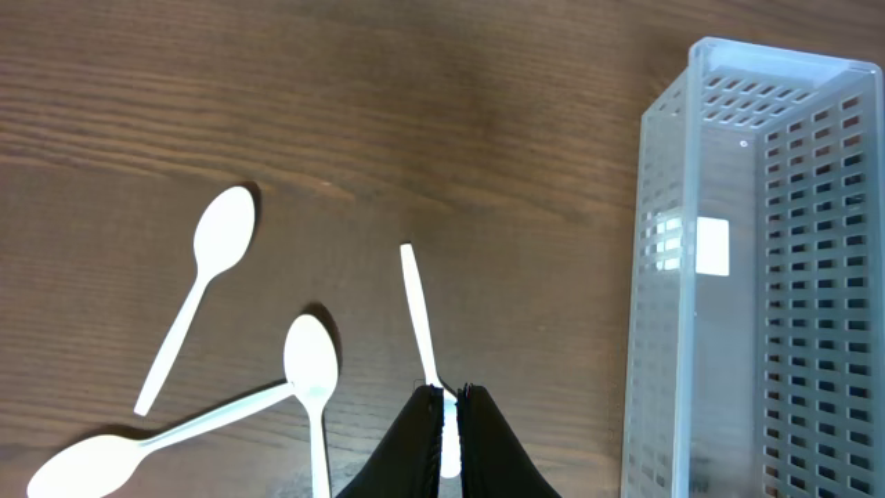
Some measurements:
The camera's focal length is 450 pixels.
left-right and up-down from the gripper's centerline to the container located at column 754, row 414 - Right: 23.7cm, down: 19.0cm.
depth at the container located at column 754, row 414 - 34.0cm.
the white plastic spoon located at column 311, row 360 side-to-side offset from the jaws - Left: 9.3cm.
